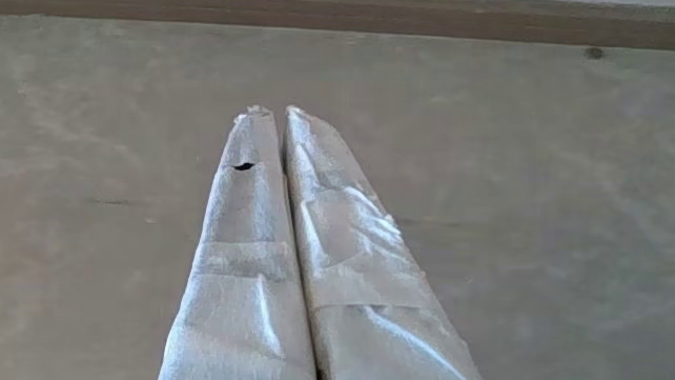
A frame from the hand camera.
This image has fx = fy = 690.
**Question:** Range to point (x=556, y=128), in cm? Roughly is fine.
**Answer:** Depth: 91 centimeters.

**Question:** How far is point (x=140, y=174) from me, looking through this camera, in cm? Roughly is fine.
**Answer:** It's about 80 centimeters away.

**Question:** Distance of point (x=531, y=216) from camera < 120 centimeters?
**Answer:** yes

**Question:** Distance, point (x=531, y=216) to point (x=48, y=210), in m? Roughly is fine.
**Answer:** About 0.57 meters apart.

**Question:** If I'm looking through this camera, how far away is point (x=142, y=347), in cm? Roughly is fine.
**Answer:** 71 centimeters from the camera.

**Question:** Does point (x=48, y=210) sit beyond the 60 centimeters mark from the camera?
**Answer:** yes

